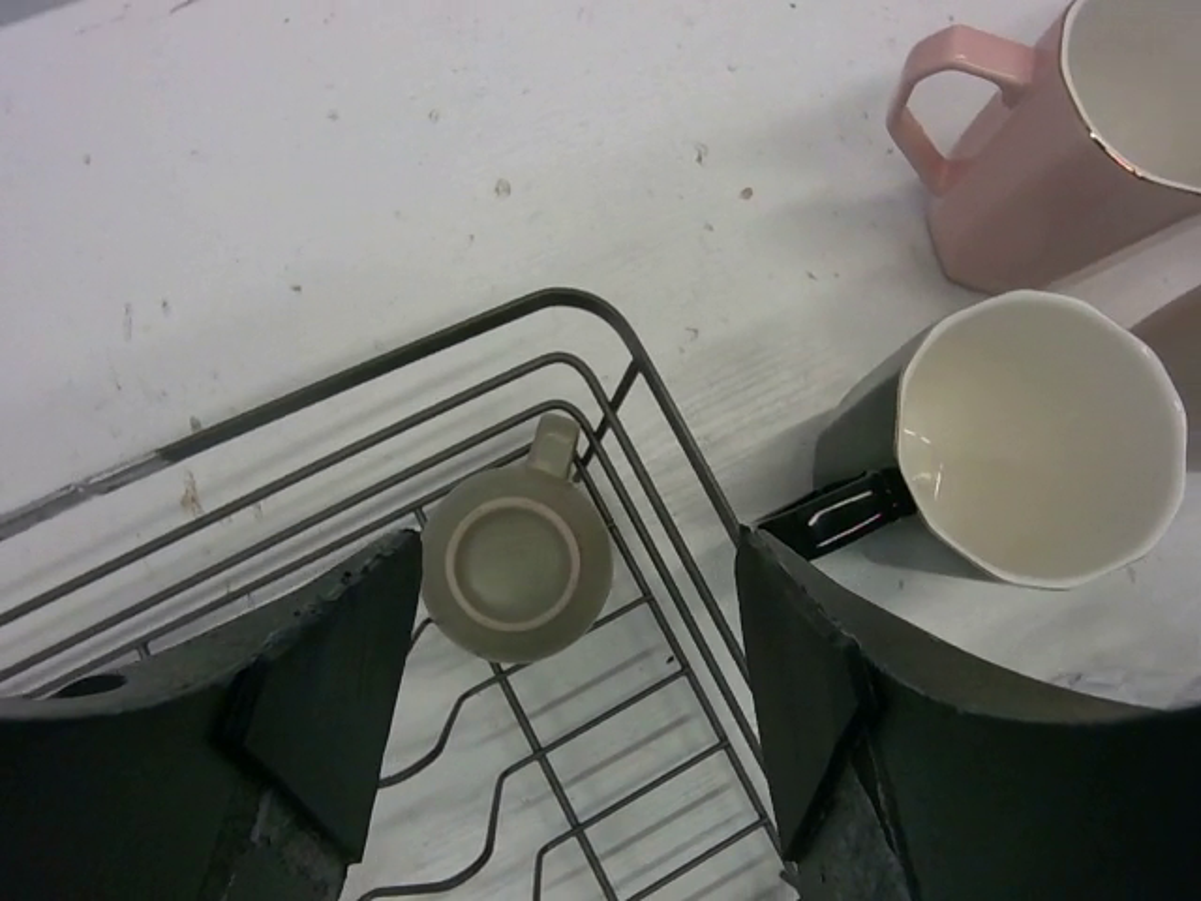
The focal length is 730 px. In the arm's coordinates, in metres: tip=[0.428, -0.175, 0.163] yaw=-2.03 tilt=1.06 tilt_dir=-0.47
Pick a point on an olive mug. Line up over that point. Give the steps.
Olive mug: at (515, 567)
Spot straight below the gripper: (572, 590)
Gap right in the image ≈ -0.017 m
Gap up in the image ≈ 0.007 m
Image right, in the arm's axes = (cos(yaw), sin(yaw)) = (cos(-2.03), sin(-2.03)) = (-0.443, -0.896)
Image up, in the arm's axes = (-sin(yaw), cos(yaw)) = (0.896, -0.443)
Move = gap right * image right + gap up * image up = -0.017 * (-0.443, -0.896) + 0.007 * (0.896, -0.443) = (0.014, 0.012) m
Target = tip + move = (0.428, -0.175) + (0.014, 0.012) = (0.442, -0.163) m
Length of the move = sqrt(0.014^2 + 0.012^2) = 0.018 m
Lined up before moving (within 0.02 m)? 0.018 < 0.02, so yes
